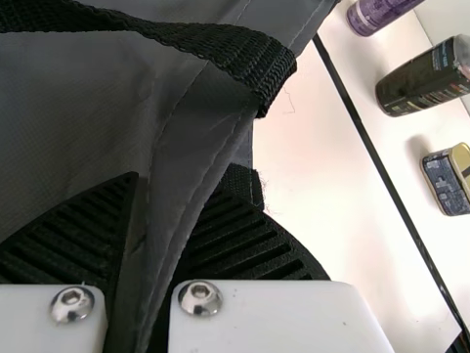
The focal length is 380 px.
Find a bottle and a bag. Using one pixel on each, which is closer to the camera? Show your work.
Bottle: at (457, 67), depth ≈ 45.7 cm
Bag: at (8, 112), depth ≈ 18.3 cm
Depths: 18.3 < 45.7
Closer to the camera: bag
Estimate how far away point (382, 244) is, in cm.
47.6
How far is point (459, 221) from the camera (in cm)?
56.6
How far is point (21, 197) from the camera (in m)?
0.172
